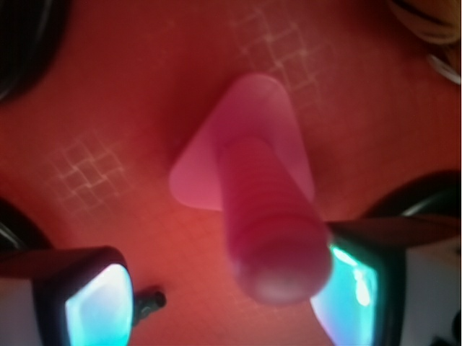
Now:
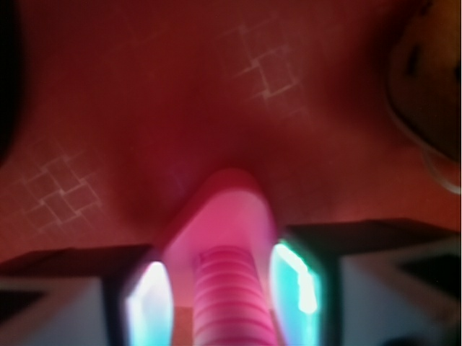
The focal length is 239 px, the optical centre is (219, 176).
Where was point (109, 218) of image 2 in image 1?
[142, 121]
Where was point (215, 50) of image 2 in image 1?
out of view
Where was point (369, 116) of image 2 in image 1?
[374, 22]
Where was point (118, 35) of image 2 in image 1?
out of view
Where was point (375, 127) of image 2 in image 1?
[381, 33]
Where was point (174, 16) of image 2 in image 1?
out of view
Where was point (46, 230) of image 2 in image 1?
[86, 135]
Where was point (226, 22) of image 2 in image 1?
out of view
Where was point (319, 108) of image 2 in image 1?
[329, 12]
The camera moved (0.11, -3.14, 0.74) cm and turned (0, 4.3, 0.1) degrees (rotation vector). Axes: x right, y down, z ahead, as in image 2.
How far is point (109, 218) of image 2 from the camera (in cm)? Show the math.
Same point in image 1: (142, 121)
Lens distortion: small
Without the rotation = (142, 121) rotated by (0, -4.3, -0.1) degrees = (122, 120)
Shift in y = 120 - 218 = -98 px
Pixels from centre = 120 - 176 = -56 px
Depth = (focal length * move down - pixels from centre * move ahead) / shift = (239 * (-3.14) - (-56) * 0.74) / (-98) = (-750.46 - (-41.44)) / (-98) = -709.02 / (-98) = 7.2 cm
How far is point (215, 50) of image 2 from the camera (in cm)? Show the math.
Same point in image 1: out of view, so can't triangulate
Depth by eye: about 5.5 cm
